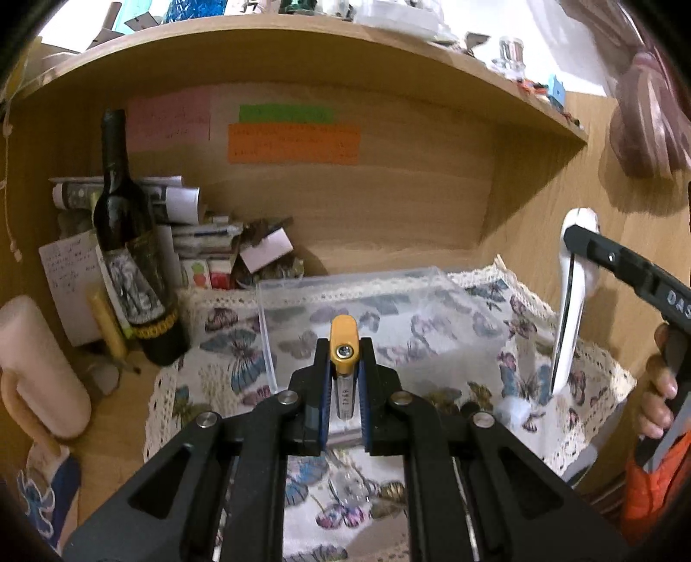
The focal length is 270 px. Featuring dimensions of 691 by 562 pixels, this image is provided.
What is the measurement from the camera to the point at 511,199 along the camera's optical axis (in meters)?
0.448

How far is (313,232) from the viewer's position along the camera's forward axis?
44.2 cm

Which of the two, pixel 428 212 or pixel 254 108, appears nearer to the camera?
pixel 254 108

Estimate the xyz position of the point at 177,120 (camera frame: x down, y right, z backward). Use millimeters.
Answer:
(-232, -246, -280)

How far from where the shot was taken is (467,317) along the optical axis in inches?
15.53

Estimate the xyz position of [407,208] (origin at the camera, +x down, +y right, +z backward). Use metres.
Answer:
(-0.131, 0.115, -0.470)

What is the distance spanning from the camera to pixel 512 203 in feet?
1.465

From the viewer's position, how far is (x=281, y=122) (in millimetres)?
336

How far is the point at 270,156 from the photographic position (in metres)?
0.358

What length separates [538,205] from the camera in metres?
0.384

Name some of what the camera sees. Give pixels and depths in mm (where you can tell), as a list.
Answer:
- utility knife (342,346): 103 mm
- butterfly cloth (216,372): 259 mm
- clear plastic box (372,316)
- wine bottle (130,251): 188 mm
- pale cylinder (35,368)
- small white block (514,413): 200 mm

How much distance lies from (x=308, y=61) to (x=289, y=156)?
0.558ft

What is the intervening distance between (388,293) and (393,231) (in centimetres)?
12.6

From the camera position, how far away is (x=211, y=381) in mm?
250

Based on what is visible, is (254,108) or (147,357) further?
(254,108)

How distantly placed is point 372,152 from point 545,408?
1.488 ft

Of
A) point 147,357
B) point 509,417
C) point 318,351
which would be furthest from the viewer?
point 147,357

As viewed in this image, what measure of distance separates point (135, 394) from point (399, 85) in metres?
0.507
